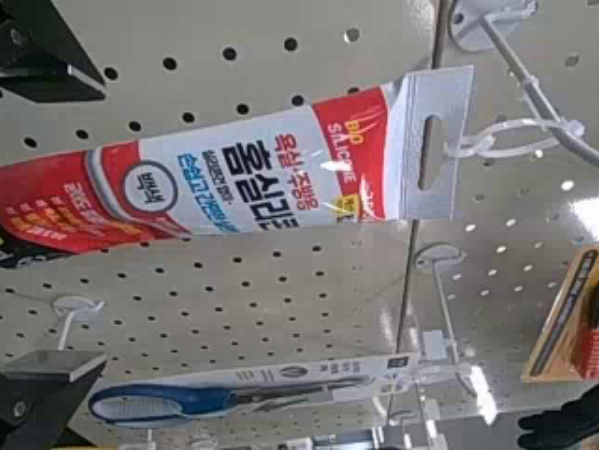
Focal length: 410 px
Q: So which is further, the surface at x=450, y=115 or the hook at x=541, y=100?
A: hook at x=541, y=100
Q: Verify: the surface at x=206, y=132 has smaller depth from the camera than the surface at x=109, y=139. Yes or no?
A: Yes.
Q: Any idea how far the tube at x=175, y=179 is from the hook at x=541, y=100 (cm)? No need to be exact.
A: 13
